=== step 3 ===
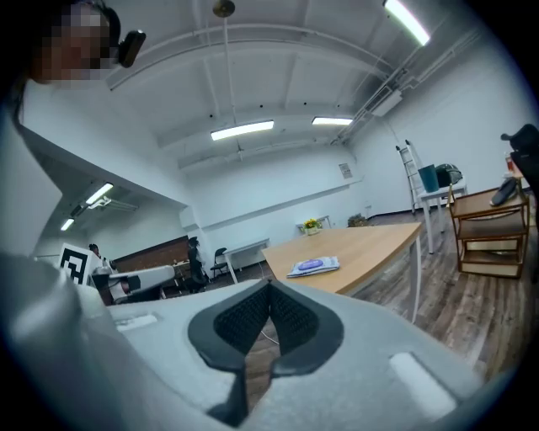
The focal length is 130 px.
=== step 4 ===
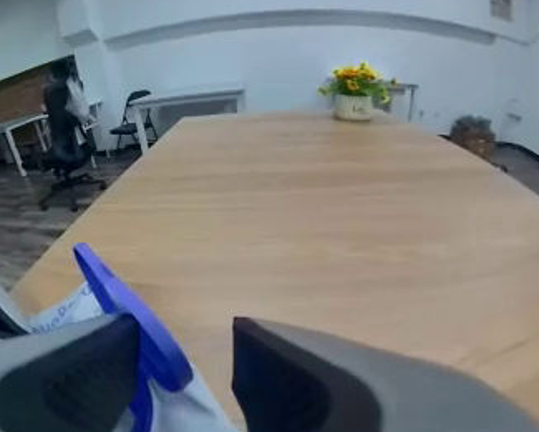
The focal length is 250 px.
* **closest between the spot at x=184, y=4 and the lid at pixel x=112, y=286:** The lid at pixel x=112, y=286
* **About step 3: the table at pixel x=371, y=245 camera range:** 0.51m
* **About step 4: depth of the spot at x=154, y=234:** 0.27m
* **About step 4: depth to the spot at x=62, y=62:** 1.17m
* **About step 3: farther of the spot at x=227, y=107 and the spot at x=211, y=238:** The spot at x=211, y=238
